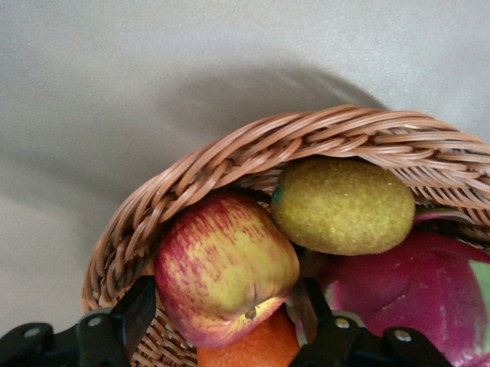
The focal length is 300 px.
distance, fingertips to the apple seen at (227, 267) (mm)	52
